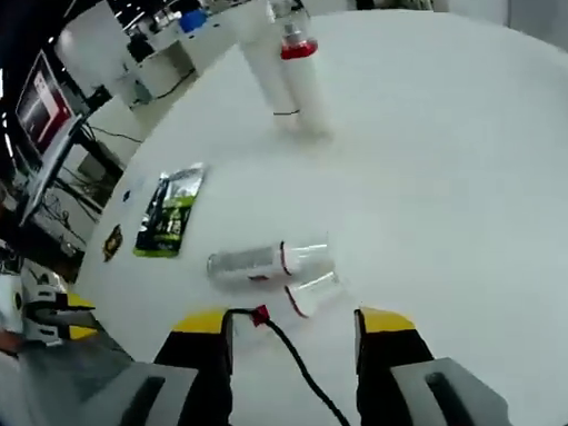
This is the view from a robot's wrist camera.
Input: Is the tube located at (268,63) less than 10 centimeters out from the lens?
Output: No
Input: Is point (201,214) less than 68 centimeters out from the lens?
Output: Yes
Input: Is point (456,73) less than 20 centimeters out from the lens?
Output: No
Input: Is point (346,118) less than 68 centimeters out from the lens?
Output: Yes
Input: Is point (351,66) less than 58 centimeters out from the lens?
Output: Yes
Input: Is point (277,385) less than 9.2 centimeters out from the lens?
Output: No
